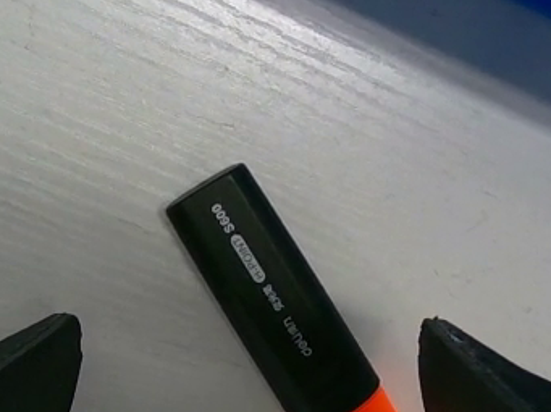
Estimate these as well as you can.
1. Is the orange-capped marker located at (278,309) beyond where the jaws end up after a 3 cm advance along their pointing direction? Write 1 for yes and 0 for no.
0
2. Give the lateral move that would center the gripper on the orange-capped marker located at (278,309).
0.8 cm right
